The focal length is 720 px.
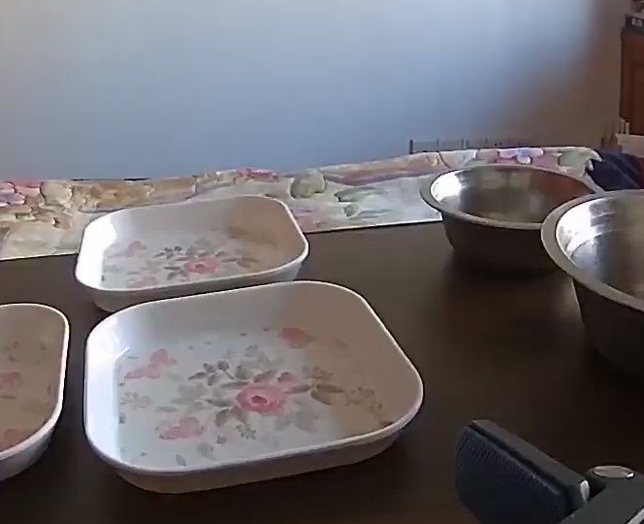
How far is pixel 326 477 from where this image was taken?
283 mm

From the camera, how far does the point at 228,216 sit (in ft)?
1.740

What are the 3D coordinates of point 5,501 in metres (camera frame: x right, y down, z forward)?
(-0.128, 0.100, 0.264)

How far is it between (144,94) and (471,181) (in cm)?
179.6

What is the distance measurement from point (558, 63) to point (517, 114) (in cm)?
22.5

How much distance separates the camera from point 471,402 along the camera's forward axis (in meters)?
0.329

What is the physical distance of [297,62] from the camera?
7.016 feet

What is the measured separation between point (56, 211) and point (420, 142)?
129.8 cm

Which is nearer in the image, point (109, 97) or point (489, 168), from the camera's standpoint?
point (489, 168)

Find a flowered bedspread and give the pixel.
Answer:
(222,185)

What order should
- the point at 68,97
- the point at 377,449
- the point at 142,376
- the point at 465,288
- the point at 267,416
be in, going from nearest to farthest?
the point at 377,449 → the point at 267,416 → the point at 142,376 → the point at 465,288 → the point at 68,97

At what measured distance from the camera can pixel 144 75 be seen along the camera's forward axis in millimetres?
2094

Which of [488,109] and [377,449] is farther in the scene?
[488,109]

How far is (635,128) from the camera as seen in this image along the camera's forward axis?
2221 millimetres

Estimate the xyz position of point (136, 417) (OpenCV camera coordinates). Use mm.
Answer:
(-84, 72, 317)

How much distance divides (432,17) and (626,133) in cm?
73.8

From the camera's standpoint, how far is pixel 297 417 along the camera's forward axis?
315mm

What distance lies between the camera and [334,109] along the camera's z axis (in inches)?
86.89
